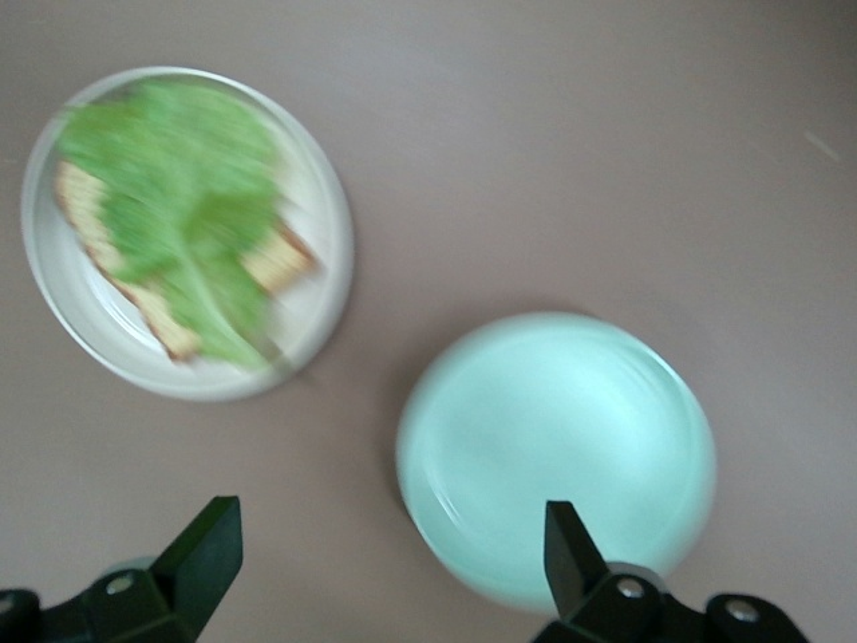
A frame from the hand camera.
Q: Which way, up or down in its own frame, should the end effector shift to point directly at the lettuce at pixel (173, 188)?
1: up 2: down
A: 1: up
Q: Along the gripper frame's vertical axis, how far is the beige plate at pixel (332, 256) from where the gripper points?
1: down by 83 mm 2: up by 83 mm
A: 2: up by 83 mm
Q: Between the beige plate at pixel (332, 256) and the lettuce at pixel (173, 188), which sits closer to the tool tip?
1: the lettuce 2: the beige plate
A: 2: the beige plate
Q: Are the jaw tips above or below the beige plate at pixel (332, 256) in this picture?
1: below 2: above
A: 1: below
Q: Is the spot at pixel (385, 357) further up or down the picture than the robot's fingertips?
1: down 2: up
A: 2: up
